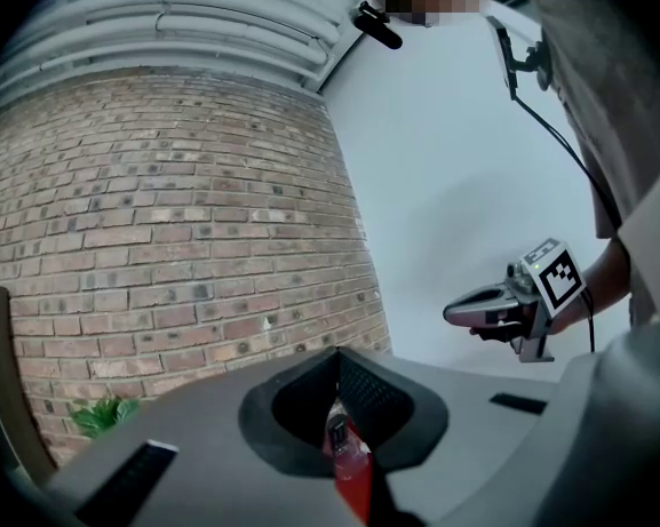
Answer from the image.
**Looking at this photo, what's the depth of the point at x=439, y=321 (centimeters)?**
60cm

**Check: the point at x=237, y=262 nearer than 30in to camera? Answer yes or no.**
Yes

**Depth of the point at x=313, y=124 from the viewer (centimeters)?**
88cm

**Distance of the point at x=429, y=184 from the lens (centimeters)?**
60cm

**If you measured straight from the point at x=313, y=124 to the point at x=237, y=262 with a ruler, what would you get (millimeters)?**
949mm

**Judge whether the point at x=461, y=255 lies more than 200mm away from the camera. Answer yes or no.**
Yes

